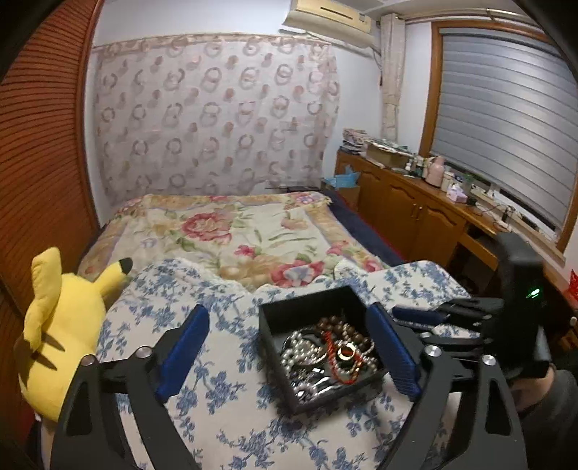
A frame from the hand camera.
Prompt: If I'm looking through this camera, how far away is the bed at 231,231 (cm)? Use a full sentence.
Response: Along the camera's viewing axis, the bed at 231,231 is 102.6 centimetres out.

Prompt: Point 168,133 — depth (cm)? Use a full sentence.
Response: Relative to the camera, point 168,133 sits at a depth of 151.6 centimetres.

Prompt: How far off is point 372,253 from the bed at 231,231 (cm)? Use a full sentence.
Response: The Euclidean distance from the bed at 231,231 to point 372,253 measures 67.0 centimetres.

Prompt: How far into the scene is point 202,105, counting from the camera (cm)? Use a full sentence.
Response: The camera sees point 202,105 at a depth of 149.3 centimetres.

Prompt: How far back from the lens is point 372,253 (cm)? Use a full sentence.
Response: In camera coordinates, point 372,253 has a depth of 98.3 centimetres.

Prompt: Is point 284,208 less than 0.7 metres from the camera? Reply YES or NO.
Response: NO

